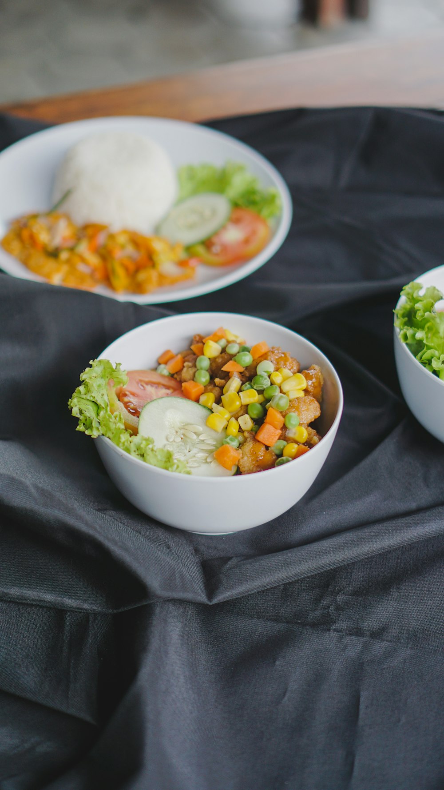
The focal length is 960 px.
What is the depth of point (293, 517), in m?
0.563
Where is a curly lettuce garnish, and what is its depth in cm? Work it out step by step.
Pixel: (109, 416)
Endpoints: (81, 373), (183, 473)
Size in the image = √((183 - 81)² + (473 - 373)²) = 143 px
True size ≈ 7.9 cm
Distance = focal length × true size / size in the image = 960 × 7.9 / 143 = 53.0 cm
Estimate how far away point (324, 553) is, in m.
0.531
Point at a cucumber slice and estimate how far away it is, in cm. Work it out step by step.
Pixel: (183, 433)
Endpoints: (148, 402), (230, 475)
Size in the image = √((230 - 148)² + (475 - 402)²) = 110 px
True size ≈ 6.1 cm
Distance = focal length × true size / size in the image = 960 × 6.1 / 110 = 53.2 cm
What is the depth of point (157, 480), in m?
0.507
